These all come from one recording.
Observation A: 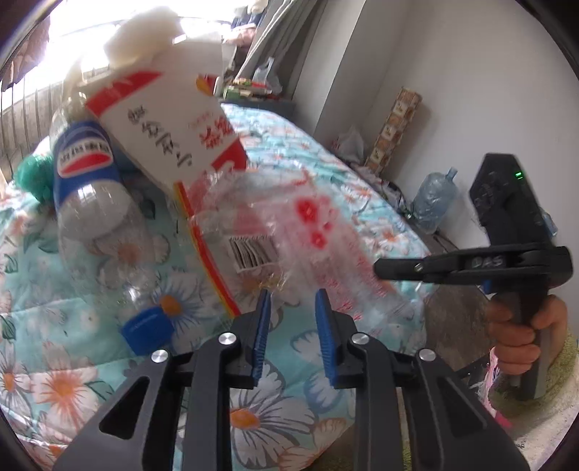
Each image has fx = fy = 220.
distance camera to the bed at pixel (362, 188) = 14.1 in
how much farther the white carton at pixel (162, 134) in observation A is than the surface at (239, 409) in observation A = 2.5 in
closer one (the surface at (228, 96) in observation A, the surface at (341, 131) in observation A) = the surface at (228, 96) in observation A
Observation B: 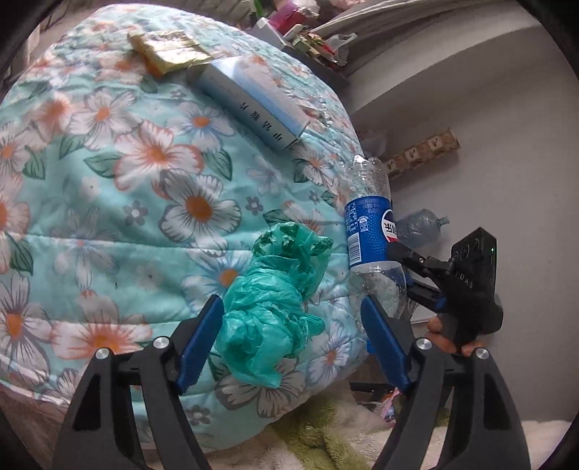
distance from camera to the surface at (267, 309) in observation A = 4.0 in
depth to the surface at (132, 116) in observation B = 4.9 in
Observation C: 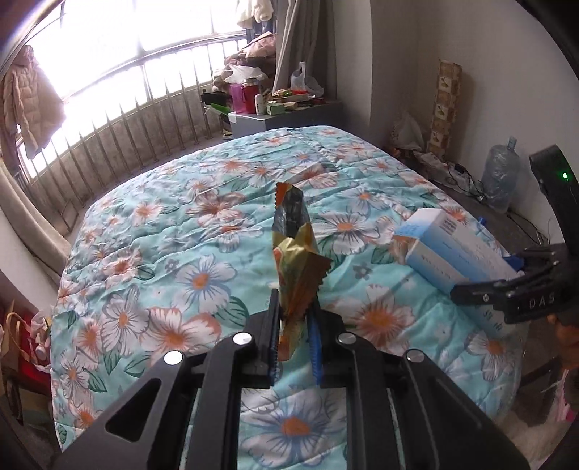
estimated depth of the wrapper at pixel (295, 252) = 3.2 in
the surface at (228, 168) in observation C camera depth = 13.2 in
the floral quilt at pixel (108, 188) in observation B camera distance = 4.1 in
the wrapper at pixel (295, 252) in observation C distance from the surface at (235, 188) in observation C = 9.5 in
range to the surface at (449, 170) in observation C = 41.3 in
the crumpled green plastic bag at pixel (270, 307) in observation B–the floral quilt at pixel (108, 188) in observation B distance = 5.0 in
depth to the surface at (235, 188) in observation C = 11.6 in
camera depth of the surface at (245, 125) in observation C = 38.1 in
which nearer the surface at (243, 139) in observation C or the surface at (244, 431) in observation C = the surface at (244, 431) in observation C
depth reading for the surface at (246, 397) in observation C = 4.8 in
